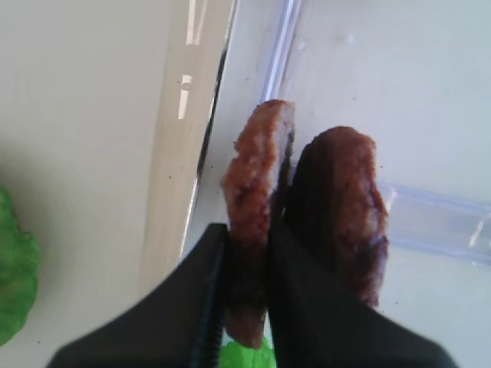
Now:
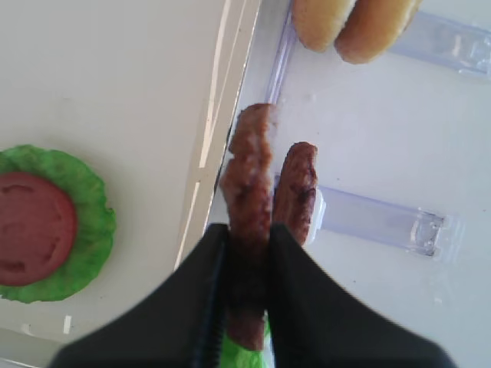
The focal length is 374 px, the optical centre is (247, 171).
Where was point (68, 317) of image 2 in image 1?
out of view
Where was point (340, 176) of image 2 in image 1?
[385, 163]
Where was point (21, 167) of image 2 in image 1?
out of view
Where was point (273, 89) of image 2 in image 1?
[284, 25]
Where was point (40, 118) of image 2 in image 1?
out of view
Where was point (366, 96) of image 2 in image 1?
[434, 34]
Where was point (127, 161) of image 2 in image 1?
[50, 150]
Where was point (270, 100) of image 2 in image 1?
[279, 45]
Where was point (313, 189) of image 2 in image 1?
[387, 237]
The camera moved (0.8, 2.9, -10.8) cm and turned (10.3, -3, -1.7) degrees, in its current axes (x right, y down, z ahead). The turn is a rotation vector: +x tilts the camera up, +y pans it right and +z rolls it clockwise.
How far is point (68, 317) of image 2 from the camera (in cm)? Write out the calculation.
Same point in image 1: out of view, so can't triangulate
Estimated depth: about 30.9 cm
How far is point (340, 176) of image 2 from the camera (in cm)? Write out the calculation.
Same point in image 1: (385, 163)
Lens distortion: small
With the camera's turn undone = (385, 163) rotated by (-10.3, 3, 1.7) degrees = (409, 236)
Shift in x = 409 - 340 = 69 px
Pixels from centre = 409 - 247 = 162 px
Depth = (focal length * move right - pixels from centre * move ahead) / shift = (374 * 0.8 - 162 * (-10.8)) / 69 = (299.2 - (-1749.6)) / 69 = 2048.8 / 69 = 29.7 cm
